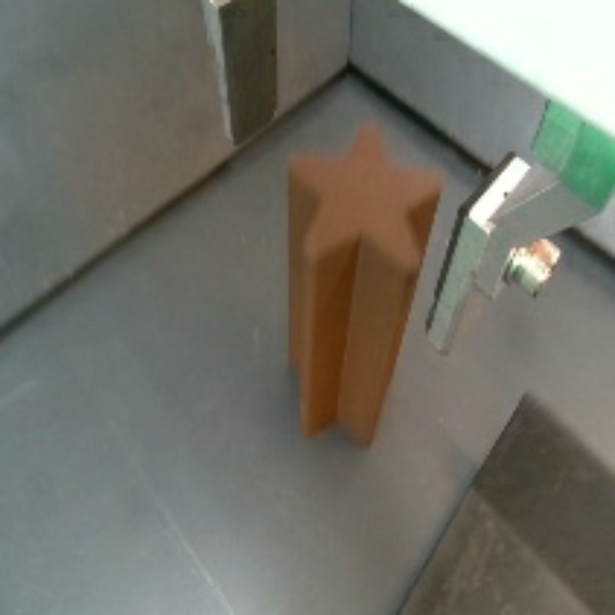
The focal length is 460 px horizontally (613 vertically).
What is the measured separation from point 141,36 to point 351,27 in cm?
16.0

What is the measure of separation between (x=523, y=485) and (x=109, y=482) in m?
0.183

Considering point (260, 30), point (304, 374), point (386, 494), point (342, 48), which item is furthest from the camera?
point (342, 48)

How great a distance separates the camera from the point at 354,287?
0.527 ft

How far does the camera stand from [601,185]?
3.56 inches

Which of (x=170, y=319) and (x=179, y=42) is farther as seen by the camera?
(x=179, y=42)

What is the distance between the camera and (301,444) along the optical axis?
0.219 m

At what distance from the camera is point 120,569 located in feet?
0.629

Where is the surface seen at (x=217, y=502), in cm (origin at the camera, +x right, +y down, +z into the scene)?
(-4.1, 6.6, 20.6)

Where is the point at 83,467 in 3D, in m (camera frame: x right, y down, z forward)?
(-0.104, 0.056, 0.211)

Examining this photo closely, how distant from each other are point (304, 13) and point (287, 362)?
0.191 m

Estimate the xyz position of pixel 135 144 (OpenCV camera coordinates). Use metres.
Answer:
(-0.101, -0.072, 0.266)

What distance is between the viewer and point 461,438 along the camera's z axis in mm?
223

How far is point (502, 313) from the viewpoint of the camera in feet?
0.846

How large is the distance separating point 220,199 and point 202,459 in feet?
0.429

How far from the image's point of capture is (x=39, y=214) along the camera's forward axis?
241 millimetres

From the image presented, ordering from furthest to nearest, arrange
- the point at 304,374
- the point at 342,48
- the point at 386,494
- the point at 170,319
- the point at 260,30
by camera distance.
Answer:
the point at 342,48 > the point at 170,319 > the point at 386,494 > the point at 304,374 > the point at 260,30

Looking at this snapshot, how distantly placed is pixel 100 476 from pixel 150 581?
45 millimetres

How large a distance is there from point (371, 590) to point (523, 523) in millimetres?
68

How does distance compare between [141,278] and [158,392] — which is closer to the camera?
[158,392]

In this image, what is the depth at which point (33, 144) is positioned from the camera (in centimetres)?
23.8

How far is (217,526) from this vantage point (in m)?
0.201

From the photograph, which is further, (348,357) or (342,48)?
(342,48)
